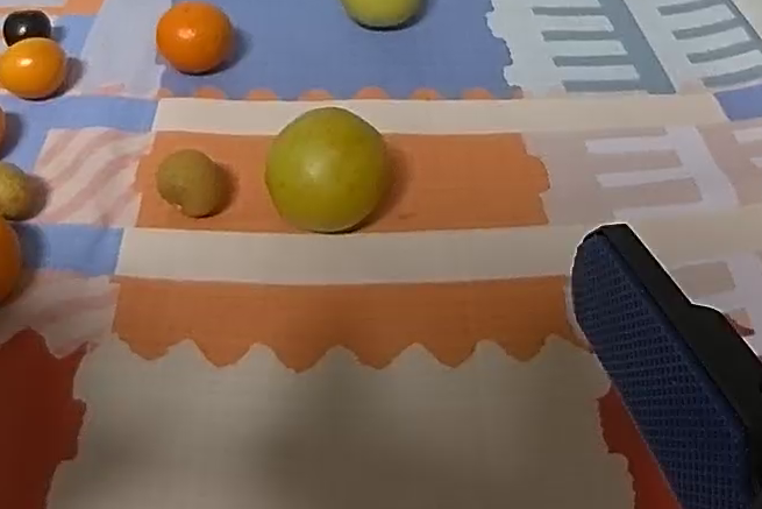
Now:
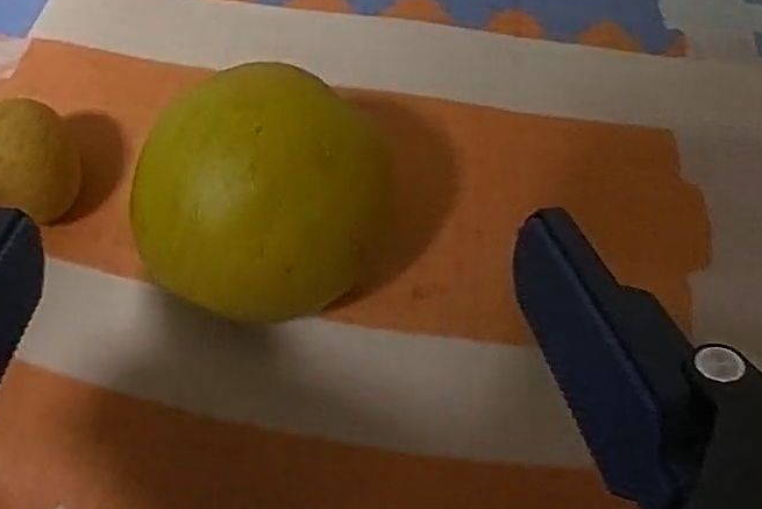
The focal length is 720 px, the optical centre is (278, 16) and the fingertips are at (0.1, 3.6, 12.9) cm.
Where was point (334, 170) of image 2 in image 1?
[368, 151]
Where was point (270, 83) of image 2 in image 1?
[328, 115]
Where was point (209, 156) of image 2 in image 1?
[312, 148]
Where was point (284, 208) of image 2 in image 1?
[354, 166]
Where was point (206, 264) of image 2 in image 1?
[319, 196]
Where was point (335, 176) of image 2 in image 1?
[369, 154]
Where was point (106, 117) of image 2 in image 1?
[220, 164]
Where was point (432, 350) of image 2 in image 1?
[423, 237]
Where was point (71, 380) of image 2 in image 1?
[245, 284]
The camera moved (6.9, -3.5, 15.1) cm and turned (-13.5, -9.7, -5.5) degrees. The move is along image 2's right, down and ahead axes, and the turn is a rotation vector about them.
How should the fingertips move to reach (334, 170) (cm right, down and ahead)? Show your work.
Match in image 1: (368, 151)
Lens distortion: small
Corrected for the turn = (368, 151) rotated by (13.5, 9.7, 5.5) degrees = (488, -5)
Shift in y = -5 - 170 = -175 px
Pixels from centre = -5 - 16 = -21 px
Depth = (focal length × move down - pixels from centre × move ahead) / shift = (720 × (-3.5) - (-21) × 15.1) / (-175) = (-2520 - (-317.1)) / (-175) = -2202.9 / (-175) = 12.6 cm
Right of the camera = (x - centre x) × depth / focal length = (334 - 278) × 12.6 / 720 = 1.0 cm
Down from the camera = (y - centre y) × depth / focal length = (170 - 16) × 12.6 / 720 = 2.7 cm
From the fingertips = (right, down, depth) - fingertips = (1.0, 2.7, 12.6) - (0.1, 3.6, 12.9) = (0.9, -0.9, -0.3) cm
Between the fingers? yes
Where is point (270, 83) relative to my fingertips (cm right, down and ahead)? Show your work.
Match in image 1: (328, 115)
Lens distortion: small
Corrected for the turn = (328, 115) rotated by (13.5, 9.7, 5.5) degrees = (451, -45)
Shift in x = 451 - 270 = 181 px
Pixels from centre = 451 - 278 = 173 px
Depth = (focal length × move right - pixels from centre × move ahead) / shift = (720 × 6.9 - 173 × 15.1) / 181 = (4968 - 2612.3) / 181 = 2355.7 / 181 = 13.0 cm
Right of the camera = (x - centre x) × depth / focal length = (270 - 278) × 13.0 / 720 = -0.1 cm
Down from the camera = (y - centre y) × depth / focal length = (83 - 16) × 13.0 / 720 = 1.2 cm
From the fingertips = (right, down, depth) - fingertips = (-0.1, 1.2, 13.0) - (0.1, 3.6, 12.9) = (-0.2, -2.4, 0.1) cm
Between the fingers? no
